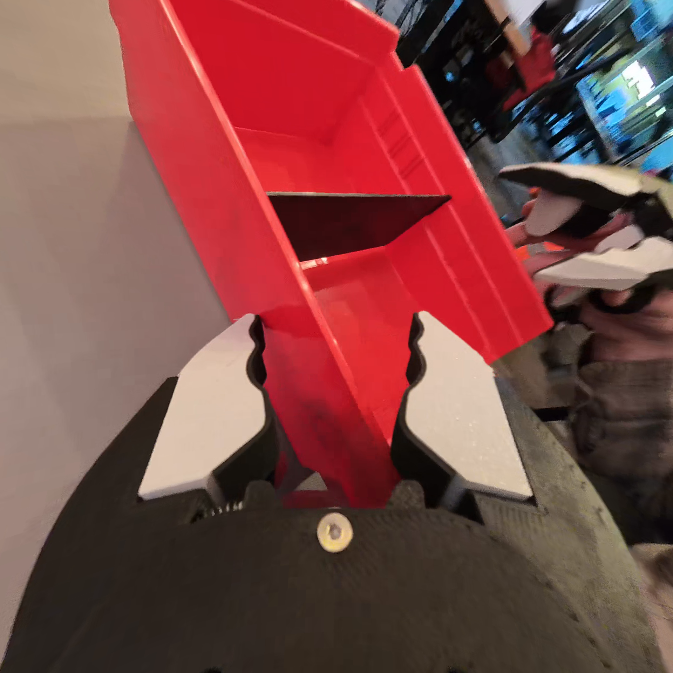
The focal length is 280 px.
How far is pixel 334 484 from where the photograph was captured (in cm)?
14.8

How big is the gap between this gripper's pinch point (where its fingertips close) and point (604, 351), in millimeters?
328

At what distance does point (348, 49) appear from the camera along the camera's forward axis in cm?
22.5

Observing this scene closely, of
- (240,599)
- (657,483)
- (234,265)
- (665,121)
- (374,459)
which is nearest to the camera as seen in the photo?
(240,599)

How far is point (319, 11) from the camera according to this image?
0.19 meters

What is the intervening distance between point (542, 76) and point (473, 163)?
3.672 ft

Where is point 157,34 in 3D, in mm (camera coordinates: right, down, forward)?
(-74, -124, 116)

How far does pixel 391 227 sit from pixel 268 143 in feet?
0.44

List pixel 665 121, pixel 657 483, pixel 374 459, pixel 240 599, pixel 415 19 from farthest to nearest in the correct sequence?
1. pixel 665 121
2. pixel 415 19
3. pixel 657 483
4. pixel 374 459
5. pixel 240 599

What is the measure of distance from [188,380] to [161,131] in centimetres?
14.8

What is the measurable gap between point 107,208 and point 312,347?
0.16 m

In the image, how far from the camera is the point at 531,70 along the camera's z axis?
1.64 meters

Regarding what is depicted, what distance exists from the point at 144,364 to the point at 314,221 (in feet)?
0.41

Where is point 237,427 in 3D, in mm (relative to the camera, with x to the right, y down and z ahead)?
(-25, 23, 72)

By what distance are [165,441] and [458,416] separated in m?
0.07

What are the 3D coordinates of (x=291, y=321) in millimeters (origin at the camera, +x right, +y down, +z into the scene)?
(-19, -6, 119)

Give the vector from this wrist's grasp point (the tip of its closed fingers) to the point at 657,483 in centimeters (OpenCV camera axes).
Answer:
(34.0, 16.7, 15.7)

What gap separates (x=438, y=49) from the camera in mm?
2009

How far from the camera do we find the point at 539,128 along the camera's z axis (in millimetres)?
4946

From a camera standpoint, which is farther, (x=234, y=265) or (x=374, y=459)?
(x=234, y=265)

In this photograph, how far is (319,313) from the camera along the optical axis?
0.347 feet

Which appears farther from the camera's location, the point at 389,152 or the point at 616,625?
the point at 389,152

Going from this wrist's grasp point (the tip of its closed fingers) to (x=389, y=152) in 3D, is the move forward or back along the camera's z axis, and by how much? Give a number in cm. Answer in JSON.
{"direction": "forward", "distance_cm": 12.2}

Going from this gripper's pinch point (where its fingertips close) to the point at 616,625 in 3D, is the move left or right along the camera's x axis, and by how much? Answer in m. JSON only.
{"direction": "right", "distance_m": 0.042}

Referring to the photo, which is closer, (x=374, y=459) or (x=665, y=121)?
(x=374, y=459)

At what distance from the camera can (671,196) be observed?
0.21m

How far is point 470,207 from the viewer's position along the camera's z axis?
0.24m
